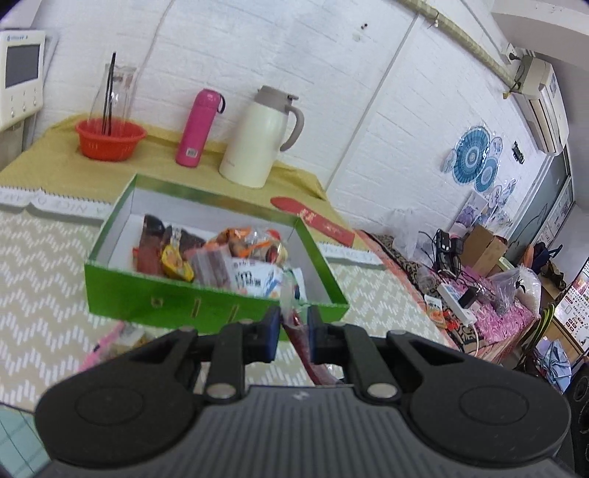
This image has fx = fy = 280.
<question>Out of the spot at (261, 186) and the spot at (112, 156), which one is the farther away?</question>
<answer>spot at (261, 186)</answer>
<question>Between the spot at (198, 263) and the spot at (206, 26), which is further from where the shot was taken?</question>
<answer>spot at (206, 26)</answer>
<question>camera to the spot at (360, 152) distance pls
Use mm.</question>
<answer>882</answer>
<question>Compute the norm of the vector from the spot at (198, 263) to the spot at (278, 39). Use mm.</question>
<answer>632</answer>
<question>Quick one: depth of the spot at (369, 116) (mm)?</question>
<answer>807</answer>
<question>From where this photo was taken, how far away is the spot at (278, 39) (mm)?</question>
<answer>575</answer>
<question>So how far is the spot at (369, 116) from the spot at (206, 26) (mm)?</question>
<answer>570</answer>
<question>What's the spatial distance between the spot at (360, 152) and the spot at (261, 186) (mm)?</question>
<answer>385</answer>
